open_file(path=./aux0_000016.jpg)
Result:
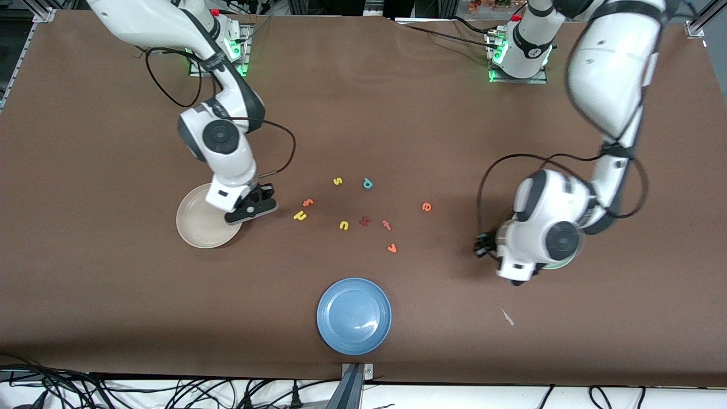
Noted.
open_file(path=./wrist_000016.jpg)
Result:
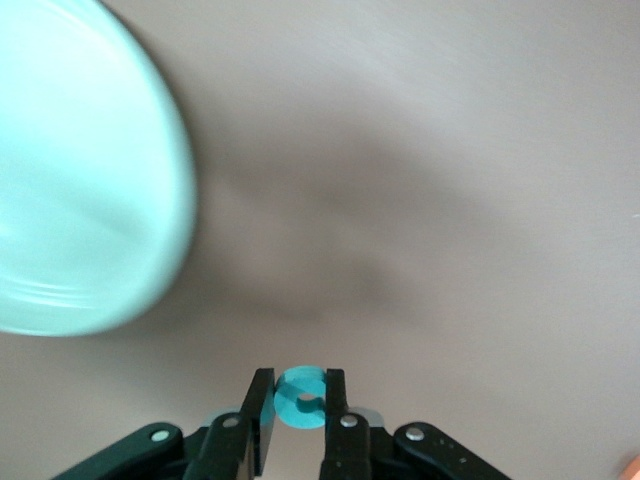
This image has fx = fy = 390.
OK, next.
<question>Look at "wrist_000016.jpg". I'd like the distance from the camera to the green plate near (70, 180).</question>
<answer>~213 mm</answer>
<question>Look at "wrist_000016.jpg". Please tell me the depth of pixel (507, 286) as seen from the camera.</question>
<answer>~223 mm</answer>
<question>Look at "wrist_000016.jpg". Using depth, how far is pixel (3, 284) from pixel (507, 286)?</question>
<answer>~299 mm</answer>
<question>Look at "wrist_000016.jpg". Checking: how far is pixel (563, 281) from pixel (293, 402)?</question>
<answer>~168 mm</answer>
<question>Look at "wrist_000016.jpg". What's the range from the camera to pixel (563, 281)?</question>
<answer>~219 mm</answer>
